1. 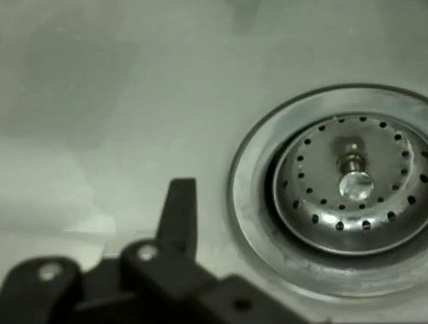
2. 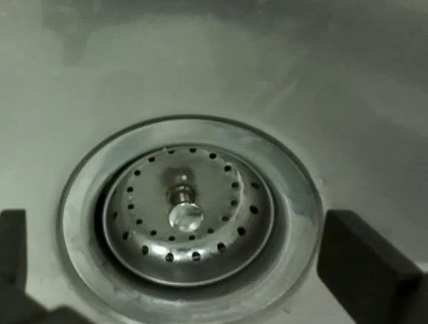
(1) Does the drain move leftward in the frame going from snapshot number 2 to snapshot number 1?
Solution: No.
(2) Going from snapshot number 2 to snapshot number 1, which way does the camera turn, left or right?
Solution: Left.
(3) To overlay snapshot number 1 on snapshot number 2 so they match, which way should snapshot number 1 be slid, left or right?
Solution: Left.
